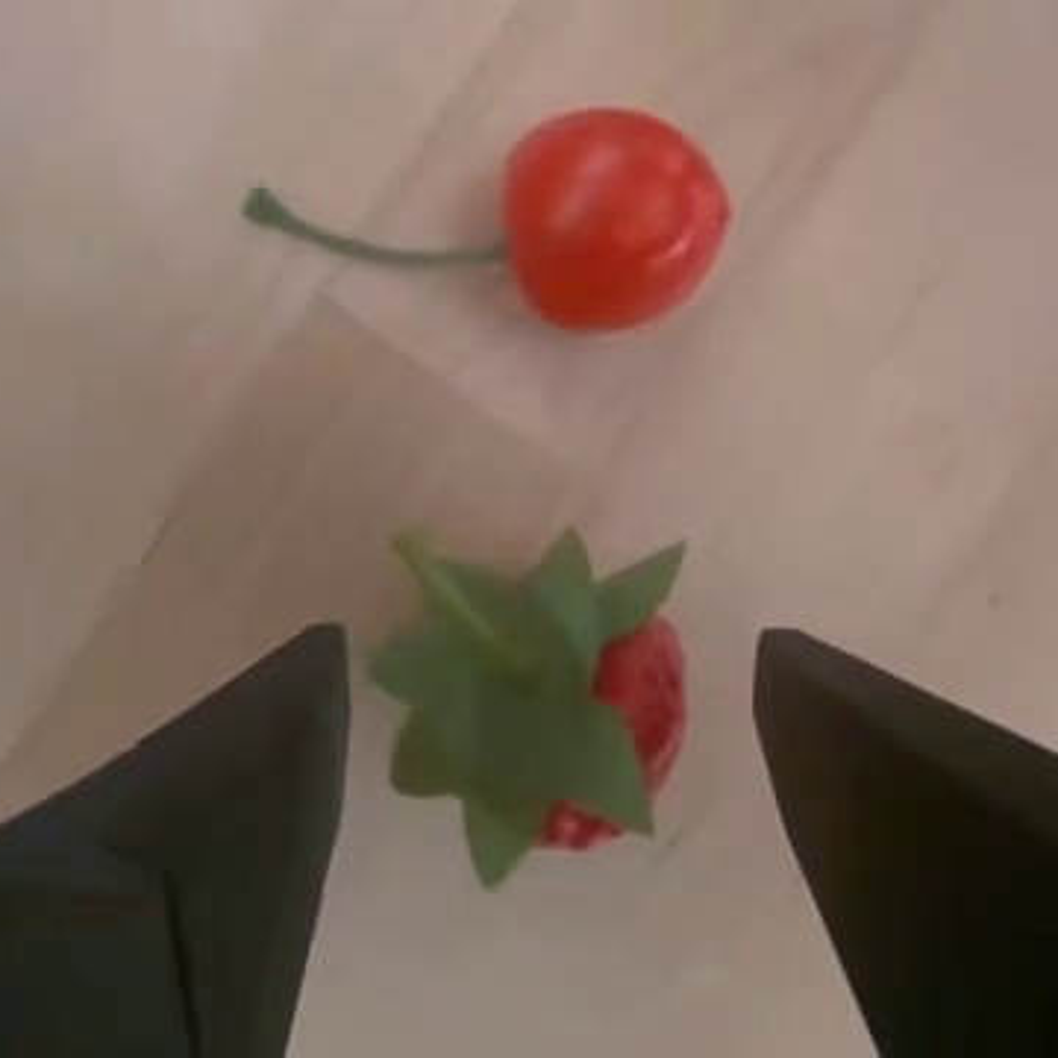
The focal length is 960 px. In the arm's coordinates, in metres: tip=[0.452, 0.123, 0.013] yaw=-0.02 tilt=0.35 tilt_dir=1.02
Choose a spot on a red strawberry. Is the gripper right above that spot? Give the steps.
Red strawberry: pixel (639, 665)
Where the gripper would land: (537, 688)
Gap right in the image: about 0.012 m
Gap up in the image: about 0.002 m
Image right, in the arm's axes = (cos(yaw), sin(yaw)) = (cos(-0.02), sin(-0.02)) = (1.000, -0.020)
Image up, in the arm's axes = (-sin(yaw), cos(yaw)) = (0.020, 1.000)
Move = gap right * image right + gap up * image up = 0.012 * (1.000, -0.020) + 0.002 * (0.020, 1.000) = (0.012, 0.002) m
Target = tip + move = (0.452, 0.123) + (0.012, 0.002) = (0.464, 0.125) m
Distance to move = sqrt(0.012^2 + 0.002^2) = 0.012 m
Lined up (within 0.02 m)? 0.012 < 0.02, so yes
